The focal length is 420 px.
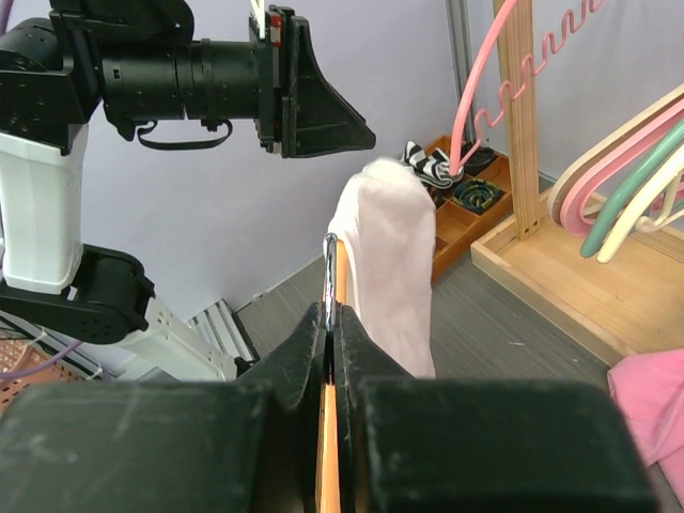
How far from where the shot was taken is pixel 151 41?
0.279m

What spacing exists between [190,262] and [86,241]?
0.644 feet

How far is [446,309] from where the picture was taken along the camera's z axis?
763mm

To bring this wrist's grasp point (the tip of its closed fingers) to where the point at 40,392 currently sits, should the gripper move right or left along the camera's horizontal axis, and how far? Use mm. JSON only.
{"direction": "left", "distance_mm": 22}

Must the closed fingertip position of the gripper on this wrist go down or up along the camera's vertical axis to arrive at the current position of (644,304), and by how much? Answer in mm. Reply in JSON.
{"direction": "down", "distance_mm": 49}

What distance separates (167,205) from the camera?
77.8 centimetres

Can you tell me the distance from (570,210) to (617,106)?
20.31 inches

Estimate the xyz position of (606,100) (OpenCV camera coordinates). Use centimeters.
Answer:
(45.3, -26.8, 69.5)

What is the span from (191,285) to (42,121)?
634mm

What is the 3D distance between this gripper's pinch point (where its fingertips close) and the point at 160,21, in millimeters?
240

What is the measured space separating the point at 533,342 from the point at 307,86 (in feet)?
1.828

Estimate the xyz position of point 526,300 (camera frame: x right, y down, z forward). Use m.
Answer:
(0.324, 0.068, 0.713)

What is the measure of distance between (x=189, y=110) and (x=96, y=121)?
0.447 meters

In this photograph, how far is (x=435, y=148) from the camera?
1.014m

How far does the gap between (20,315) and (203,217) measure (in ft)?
1.434

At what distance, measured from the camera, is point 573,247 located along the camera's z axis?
754 millimetres

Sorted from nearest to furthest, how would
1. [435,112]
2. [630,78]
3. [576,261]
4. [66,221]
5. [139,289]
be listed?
[66,221] < [139,289] < [630,78] < [576,261] < [435,112]

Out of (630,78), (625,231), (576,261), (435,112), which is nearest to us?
(625,231)

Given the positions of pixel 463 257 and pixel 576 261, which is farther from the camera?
pixel 463 257

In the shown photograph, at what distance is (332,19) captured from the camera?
0.745m

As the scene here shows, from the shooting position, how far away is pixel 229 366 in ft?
2.061

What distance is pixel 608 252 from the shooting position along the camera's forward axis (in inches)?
12.01

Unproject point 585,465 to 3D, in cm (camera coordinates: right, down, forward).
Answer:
(1.8, 1.5, 3.1)

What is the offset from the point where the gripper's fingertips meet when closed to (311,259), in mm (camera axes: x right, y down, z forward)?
(-56, -23, 832)

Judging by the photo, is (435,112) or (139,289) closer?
(139,289)

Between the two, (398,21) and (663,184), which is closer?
(663,184)

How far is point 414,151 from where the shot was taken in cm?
93.2
